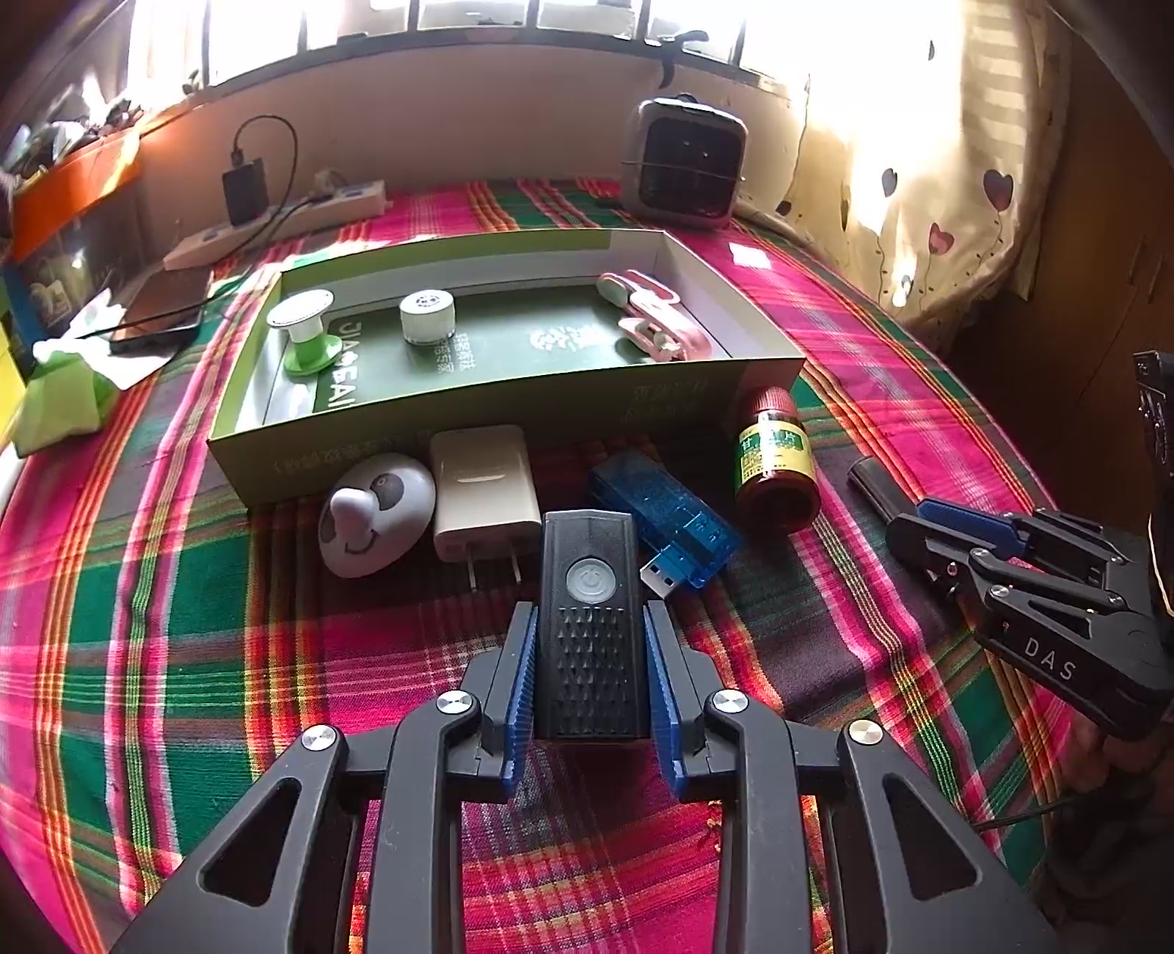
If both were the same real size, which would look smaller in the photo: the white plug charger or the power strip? the power strip
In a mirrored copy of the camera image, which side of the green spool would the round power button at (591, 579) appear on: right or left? left
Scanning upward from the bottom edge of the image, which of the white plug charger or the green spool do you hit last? the green spool
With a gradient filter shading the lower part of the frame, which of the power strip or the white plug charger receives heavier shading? the white plug charger
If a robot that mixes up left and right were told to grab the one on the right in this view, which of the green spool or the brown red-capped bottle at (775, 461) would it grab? the green spool
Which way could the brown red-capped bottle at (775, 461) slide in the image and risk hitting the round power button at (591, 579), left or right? left
